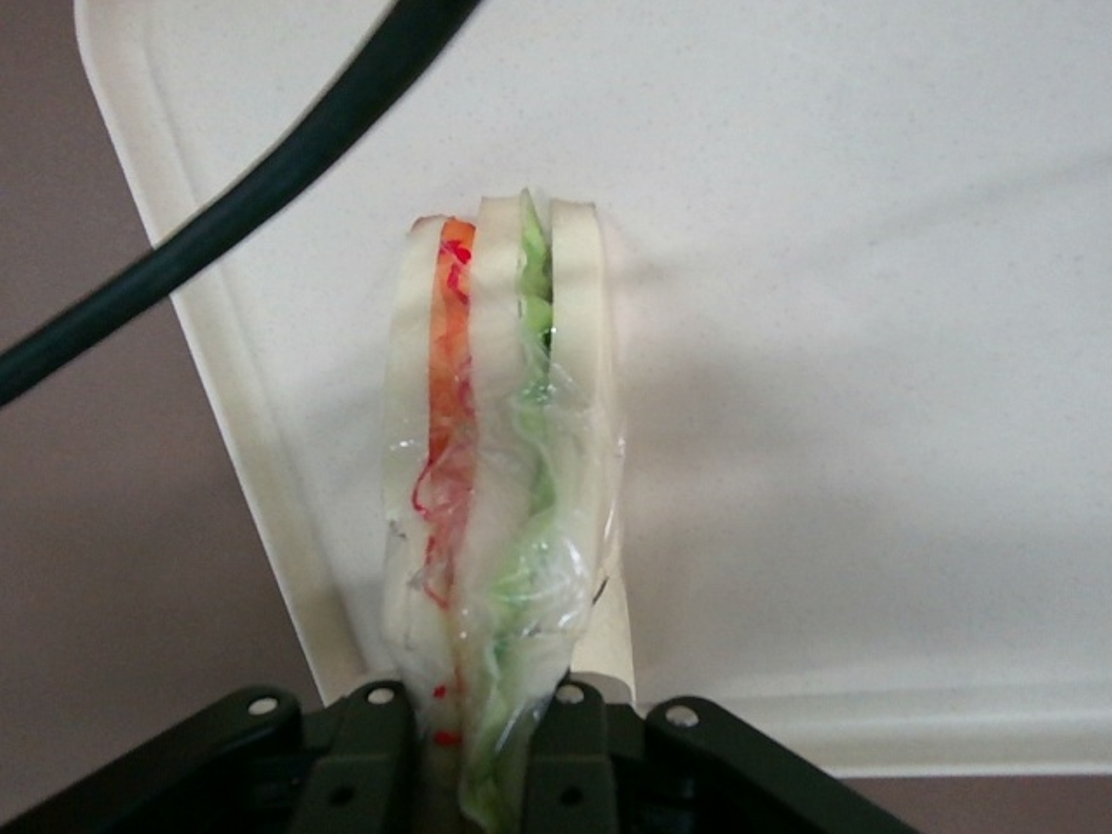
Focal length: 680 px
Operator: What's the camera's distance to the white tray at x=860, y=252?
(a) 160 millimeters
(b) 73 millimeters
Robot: (a)
